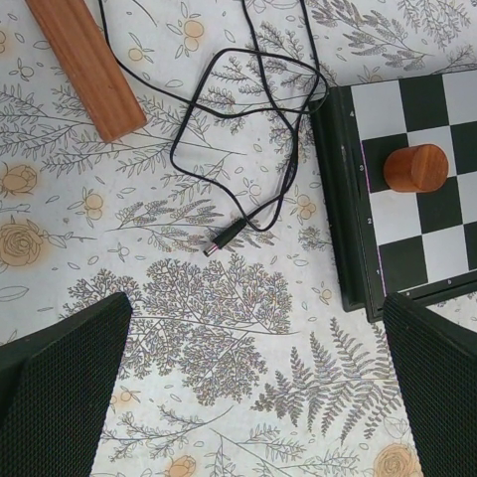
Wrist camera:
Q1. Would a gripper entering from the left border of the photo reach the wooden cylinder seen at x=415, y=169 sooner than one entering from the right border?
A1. no

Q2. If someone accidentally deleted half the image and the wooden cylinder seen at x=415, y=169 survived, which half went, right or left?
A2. left

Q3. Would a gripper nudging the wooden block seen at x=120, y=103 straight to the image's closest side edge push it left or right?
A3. left

